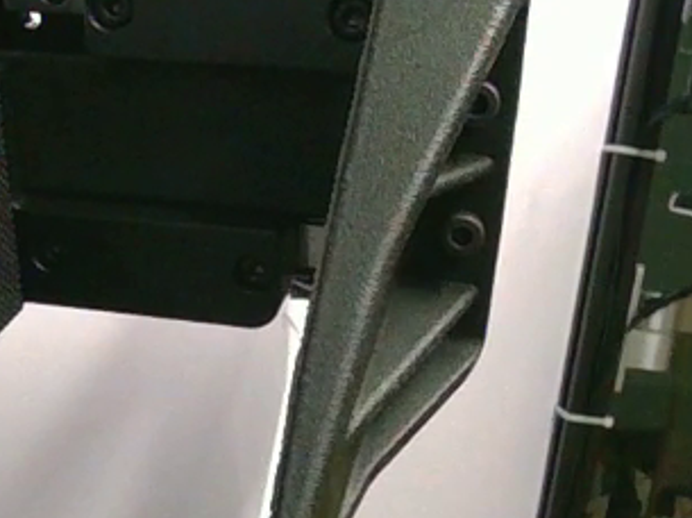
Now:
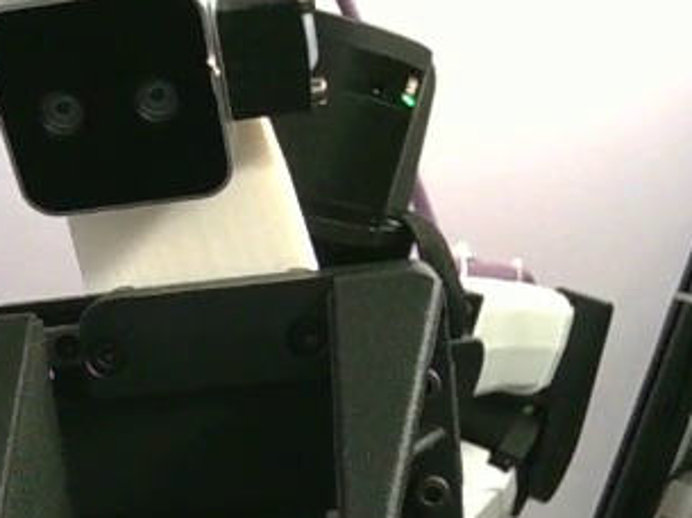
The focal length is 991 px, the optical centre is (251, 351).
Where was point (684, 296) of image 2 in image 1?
[611, 147]
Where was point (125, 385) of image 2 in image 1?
moved
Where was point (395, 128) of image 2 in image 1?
moved
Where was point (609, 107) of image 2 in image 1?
out of view
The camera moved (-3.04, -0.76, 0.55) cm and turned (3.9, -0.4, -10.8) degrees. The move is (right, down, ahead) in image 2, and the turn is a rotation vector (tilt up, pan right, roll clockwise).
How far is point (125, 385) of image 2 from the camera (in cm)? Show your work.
Same point in image 1: it moved, so can't triangulate
Depth: about 19.7 cm
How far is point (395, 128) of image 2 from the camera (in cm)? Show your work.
Same point in image 1: it moved, so can't triangulate
Depth: about 26.0 cm
